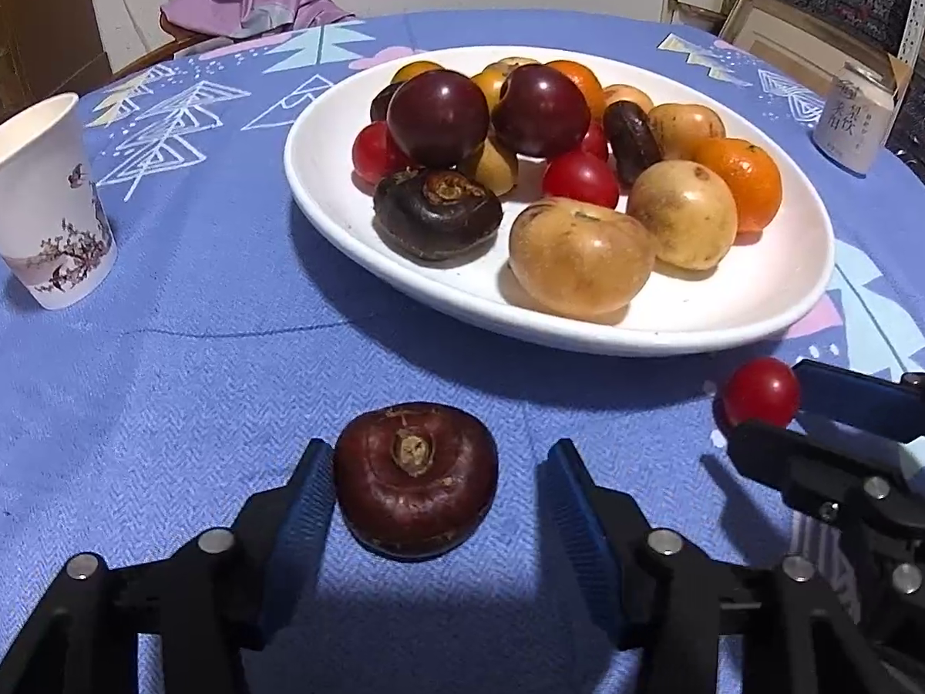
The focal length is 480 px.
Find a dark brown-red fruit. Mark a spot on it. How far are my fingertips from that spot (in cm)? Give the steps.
Where the fingertips would meet: pixel (438, 457), depth ~ 13.1 cm
Dark brown-red fruit: pixel (415, 466), depth ~ 11.0 cm
Ahead = object depth - fingertip depth = 11.0 - 13.1 = -2.1 cm
Right of the fingertips ~ -0.6 cm
Down from the fingertips ~ -0.3 cm
Distance = sqrt(ahead**2 + right**2 + down**2) = sqrt((-2.1)**2 + (-0.6)**2 + (-0.3)**2) = 2.2 cm
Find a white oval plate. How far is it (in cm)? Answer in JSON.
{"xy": [770, 282], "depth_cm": 16.1}
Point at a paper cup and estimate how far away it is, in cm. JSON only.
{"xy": [38, 227], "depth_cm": 13.9}
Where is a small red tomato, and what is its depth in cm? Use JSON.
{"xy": [577, 174], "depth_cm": 17.3}
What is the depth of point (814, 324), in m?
0.164
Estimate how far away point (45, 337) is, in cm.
15.8
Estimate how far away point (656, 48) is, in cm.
41.7
